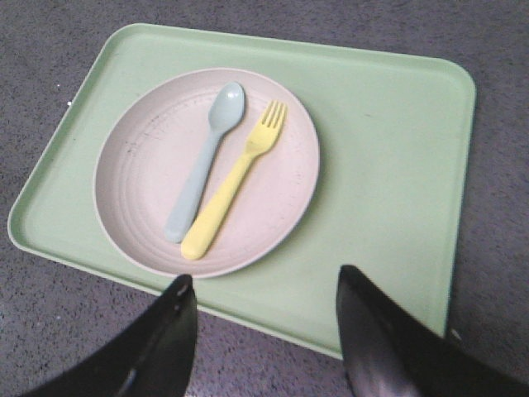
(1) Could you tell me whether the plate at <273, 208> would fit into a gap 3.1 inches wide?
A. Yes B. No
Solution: B. No
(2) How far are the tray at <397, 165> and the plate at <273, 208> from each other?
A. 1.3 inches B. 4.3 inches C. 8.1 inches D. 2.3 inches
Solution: B. 4.3 inches
